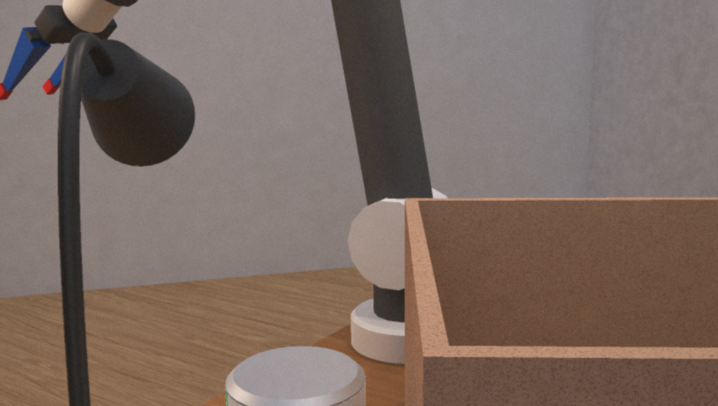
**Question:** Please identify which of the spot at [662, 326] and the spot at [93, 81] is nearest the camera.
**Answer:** That's the spot at [93, 81].

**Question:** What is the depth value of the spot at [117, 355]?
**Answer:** Around 2742 mm.

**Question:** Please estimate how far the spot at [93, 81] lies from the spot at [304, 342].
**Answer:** I'd say 2522 mm.

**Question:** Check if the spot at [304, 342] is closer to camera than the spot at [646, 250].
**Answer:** No.

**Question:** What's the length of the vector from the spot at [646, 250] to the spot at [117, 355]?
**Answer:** Somewhere around 2593 mm.

